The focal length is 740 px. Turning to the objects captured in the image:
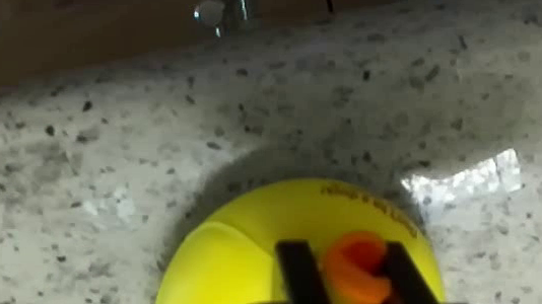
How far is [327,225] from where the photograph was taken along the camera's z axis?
0.17 metres

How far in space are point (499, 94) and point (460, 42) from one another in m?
0.02

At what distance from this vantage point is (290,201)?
0.586 ft

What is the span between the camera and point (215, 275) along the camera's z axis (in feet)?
0.57

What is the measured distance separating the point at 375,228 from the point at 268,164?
38 mm

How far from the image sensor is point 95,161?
201 millimetres

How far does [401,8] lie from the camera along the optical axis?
19.9 cm

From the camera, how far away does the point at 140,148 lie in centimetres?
19.9

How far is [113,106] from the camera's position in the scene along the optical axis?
196 mm

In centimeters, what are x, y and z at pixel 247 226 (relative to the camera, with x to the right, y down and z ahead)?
(-0.6, 1.8, 17.6)

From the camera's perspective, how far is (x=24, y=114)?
197 mm

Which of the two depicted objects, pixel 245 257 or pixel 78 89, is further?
pixel 78 89

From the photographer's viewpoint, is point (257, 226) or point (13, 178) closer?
point (257, 226)

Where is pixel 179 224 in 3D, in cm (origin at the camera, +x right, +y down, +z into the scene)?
(-2.6, 2.0, 20.6)

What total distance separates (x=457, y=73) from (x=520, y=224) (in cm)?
4.5

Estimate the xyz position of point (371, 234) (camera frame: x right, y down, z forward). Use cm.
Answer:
(2.2, 1.9, 16.9)

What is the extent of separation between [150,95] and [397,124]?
0.211ft

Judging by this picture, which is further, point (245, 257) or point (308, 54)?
point (308, 54)

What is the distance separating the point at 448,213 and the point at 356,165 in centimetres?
2.8

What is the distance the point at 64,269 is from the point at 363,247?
0.10 meters

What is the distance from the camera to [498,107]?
7.69 inches
